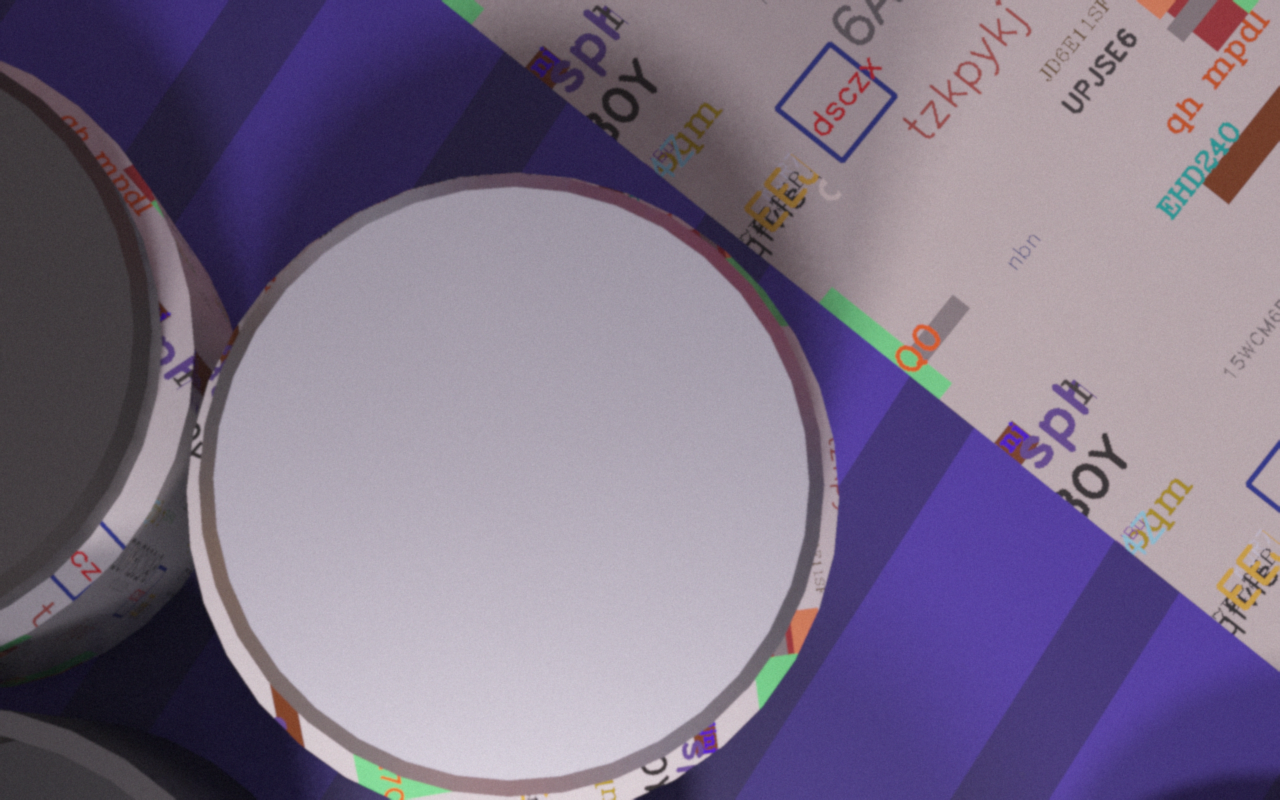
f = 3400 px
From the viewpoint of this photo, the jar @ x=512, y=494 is 40.6 centimetres away.
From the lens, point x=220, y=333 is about 48.2 centimetres away.
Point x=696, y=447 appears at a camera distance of 40.7 centimetres.
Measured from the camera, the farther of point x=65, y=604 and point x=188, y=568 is point x=188, y=568.
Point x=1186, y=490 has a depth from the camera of 52.0 centimetres.
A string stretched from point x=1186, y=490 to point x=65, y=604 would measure 17.9 centimetres.
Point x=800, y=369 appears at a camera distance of 41.0 centimetres.
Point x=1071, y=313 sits 52.3 centimetres from the camera.
